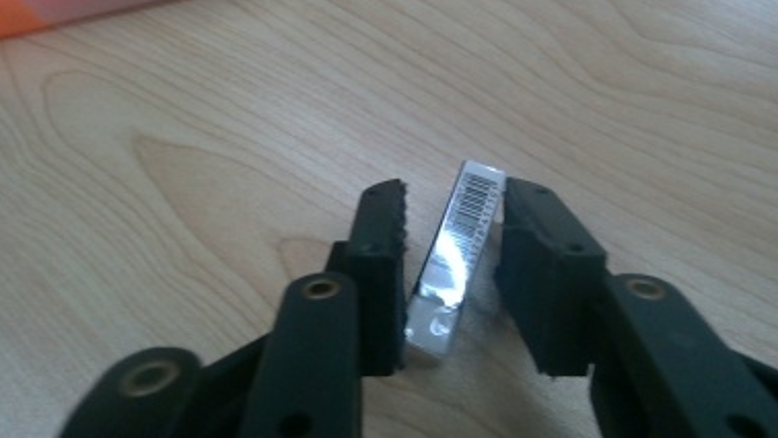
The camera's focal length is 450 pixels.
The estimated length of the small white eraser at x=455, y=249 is 4 centimetres.
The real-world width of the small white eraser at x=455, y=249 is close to 1 centimetre.
